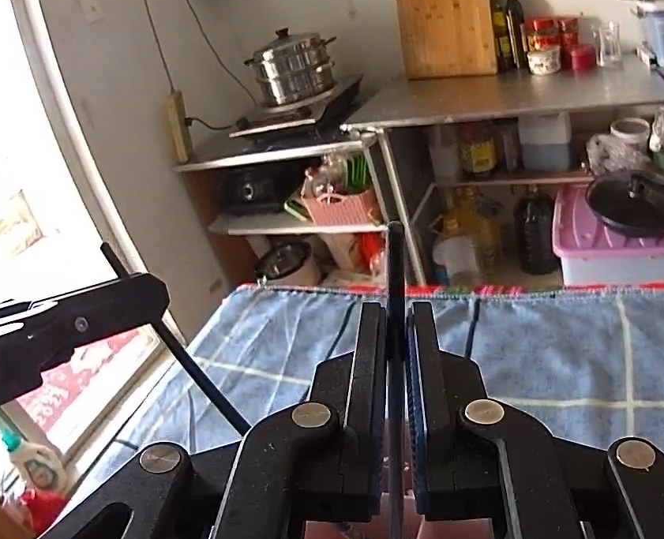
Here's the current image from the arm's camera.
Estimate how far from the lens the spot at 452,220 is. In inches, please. It's roughly 58.1 in from the lens.
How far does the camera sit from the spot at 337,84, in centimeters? I'd estimate 145.4 cm.
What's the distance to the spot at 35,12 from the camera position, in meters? I'd estimate 1.061 m.
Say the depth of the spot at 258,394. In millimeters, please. 548 mm from the camera.
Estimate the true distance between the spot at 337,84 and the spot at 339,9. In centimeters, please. roughly 30.8 cm
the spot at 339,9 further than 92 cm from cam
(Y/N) Y
